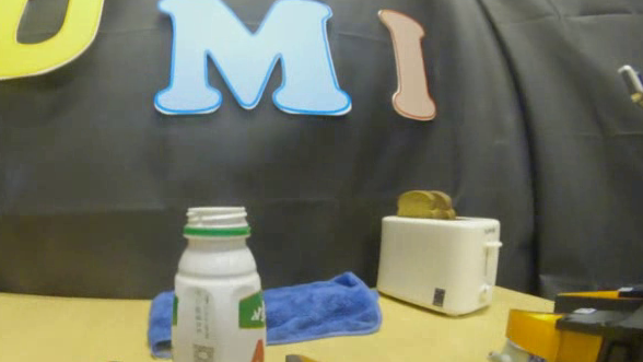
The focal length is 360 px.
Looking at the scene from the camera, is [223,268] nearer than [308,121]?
Yes

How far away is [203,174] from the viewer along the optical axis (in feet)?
1.844

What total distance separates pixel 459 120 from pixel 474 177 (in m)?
0.157

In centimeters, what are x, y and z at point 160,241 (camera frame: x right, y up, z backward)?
(-26.9, -11.6, -52.8)

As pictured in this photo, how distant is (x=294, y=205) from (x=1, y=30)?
2.446 feet

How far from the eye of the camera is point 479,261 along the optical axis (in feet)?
1.618

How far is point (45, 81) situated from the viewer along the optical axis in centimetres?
47.0

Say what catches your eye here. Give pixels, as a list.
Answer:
- water bottle (217, 338)

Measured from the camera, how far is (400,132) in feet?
2.420

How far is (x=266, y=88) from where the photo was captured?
0.611 m

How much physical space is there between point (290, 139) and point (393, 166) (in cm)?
23.6

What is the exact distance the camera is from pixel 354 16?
0.715 metres

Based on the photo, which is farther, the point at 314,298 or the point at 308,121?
the point at 308,121

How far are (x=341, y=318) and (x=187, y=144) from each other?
0.407 m

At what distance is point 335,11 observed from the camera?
0.696 meters

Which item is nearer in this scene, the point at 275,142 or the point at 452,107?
the point at 275,142

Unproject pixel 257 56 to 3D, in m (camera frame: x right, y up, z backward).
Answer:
(-0.103, 0.268, -0.610)

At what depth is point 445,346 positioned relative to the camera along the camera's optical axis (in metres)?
0.392
